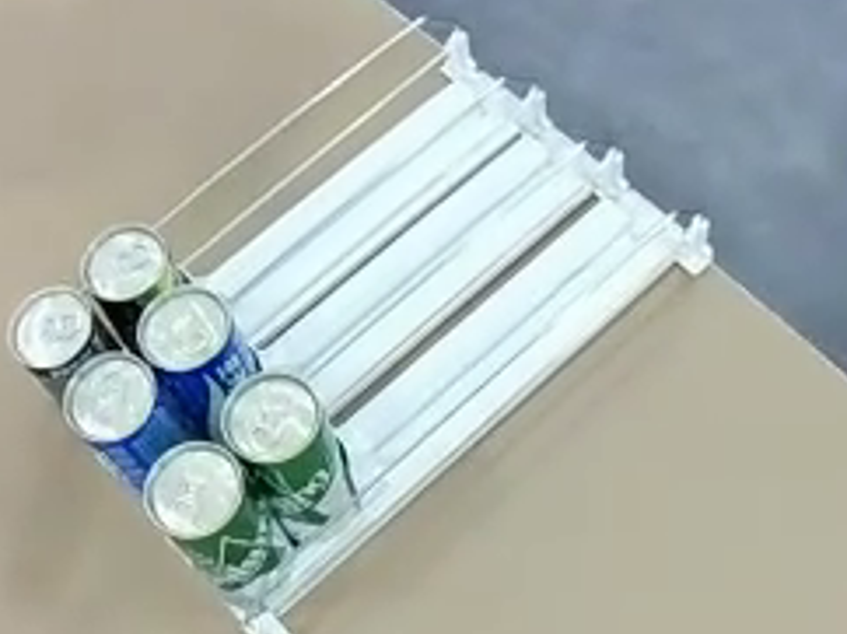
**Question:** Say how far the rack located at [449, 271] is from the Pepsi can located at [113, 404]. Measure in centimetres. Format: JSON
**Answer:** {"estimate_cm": 26.0}

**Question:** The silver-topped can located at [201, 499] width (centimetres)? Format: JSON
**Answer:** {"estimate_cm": 4.9}

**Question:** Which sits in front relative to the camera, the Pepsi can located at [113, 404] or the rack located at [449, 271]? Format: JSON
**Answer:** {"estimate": "Pepsi can"}

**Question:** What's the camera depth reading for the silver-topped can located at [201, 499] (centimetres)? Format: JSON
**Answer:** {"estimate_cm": 62.5}

